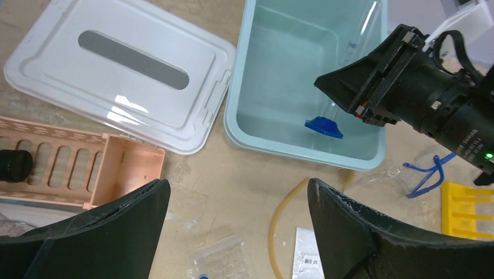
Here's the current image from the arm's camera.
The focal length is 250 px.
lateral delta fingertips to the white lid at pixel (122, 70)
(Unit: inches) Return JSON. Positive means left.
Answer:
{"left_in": 7.4}
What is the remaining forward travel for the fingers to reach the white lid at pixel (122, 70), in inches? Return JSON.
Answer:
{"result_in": 10.0}
